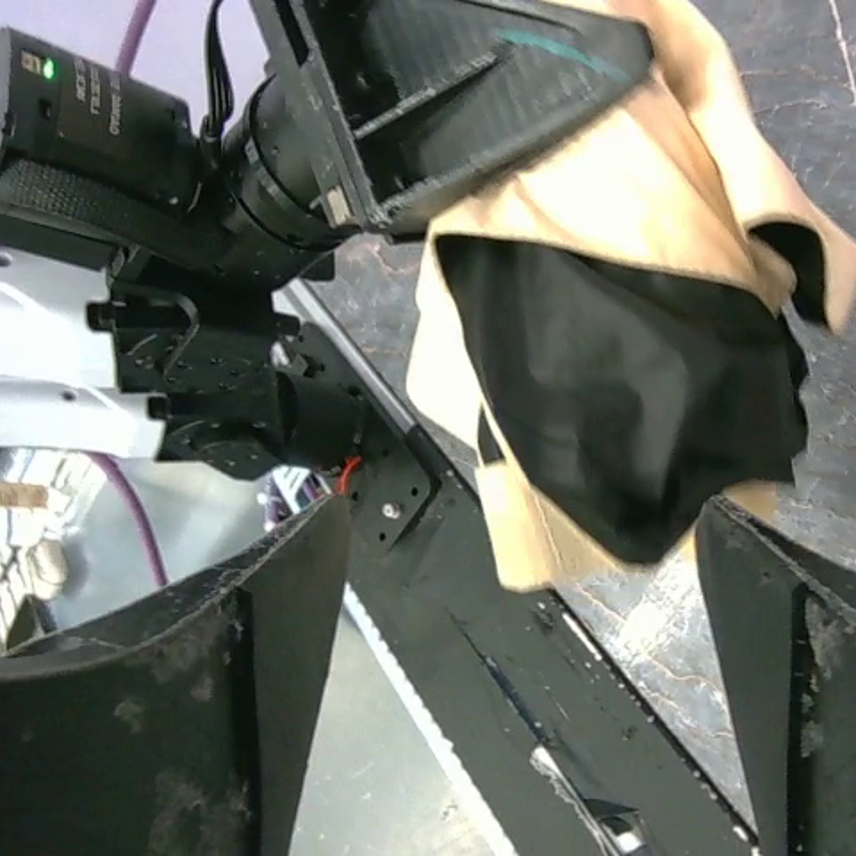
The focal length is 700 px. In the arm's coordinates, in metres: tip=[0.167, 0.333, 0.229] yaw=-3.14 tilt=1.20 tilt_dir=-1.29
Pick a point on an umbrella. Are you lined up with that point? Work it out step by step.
Umbrella: pixel (625, 382)
Where the gripper would land, going straight down: (574, 520)
Error right in the image: about 0.015 m
Error up in the image: about 0.032 m
Image right, in the arm's axes = (cos(yaw), sin(yaw)) = (cos(-3.14), sin(-3.14)) = (-1.000, -0.002)
Image up, in the arm's axes = (-sin(yaw), cos(yaw)) = (0.002, -1.000)
Move = error right * image right + error up * image up = 0.015 * (-1.000, -0.002) + 0.032 * (0.002, -1.000) = (-0.015, -0.032) m
Goal = tip + move = (0.167, 0.333) + (-0.015, -0.032) = (0.152, 0.301) m
Length of the move = sqrt((-0.015)^2 + (-0.032)^2) = 0.035 m
Lined up (within 0.02 m)? 0.035 >= 0.02, so no
